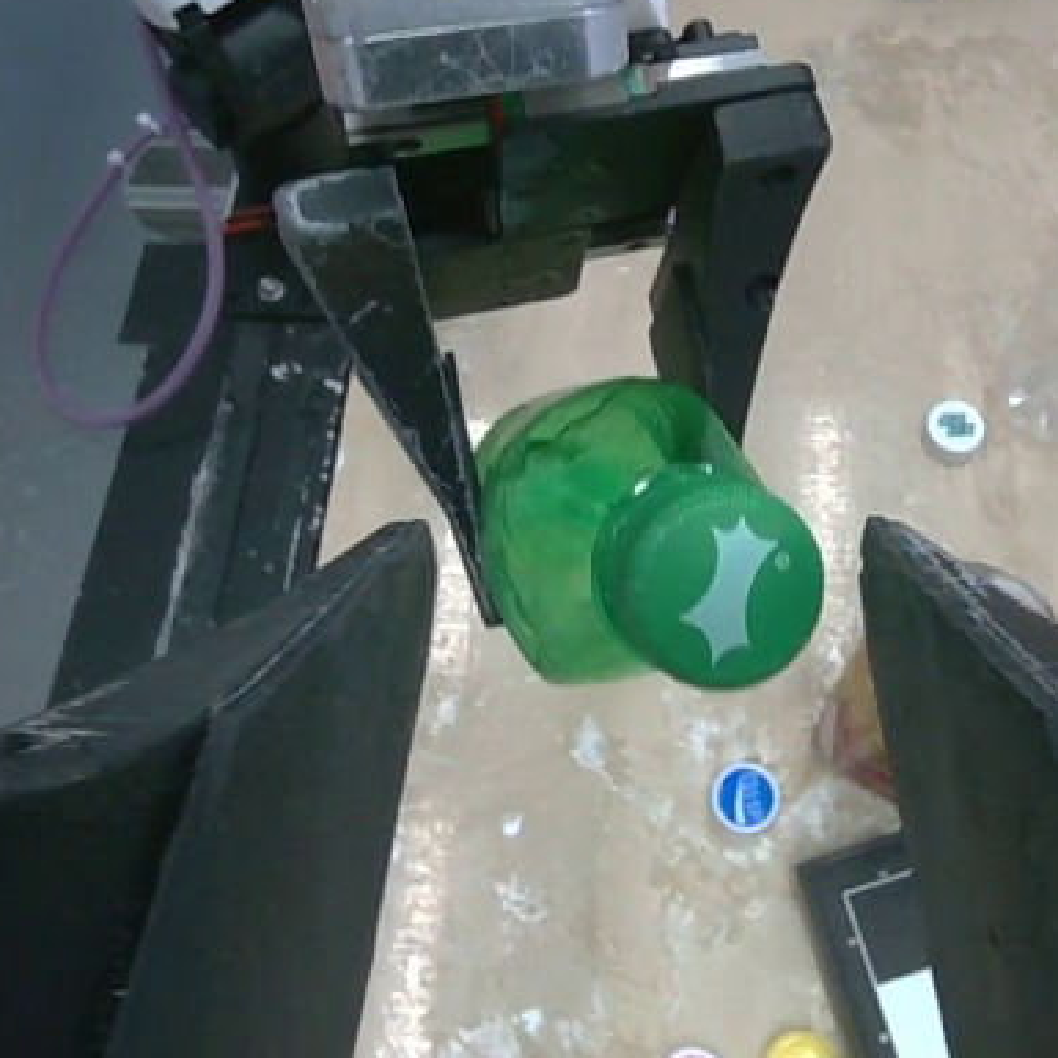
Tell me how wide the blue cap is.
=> Around 2.9 cm across.
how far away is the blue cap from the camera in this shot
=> It's about 46.5 cm away.
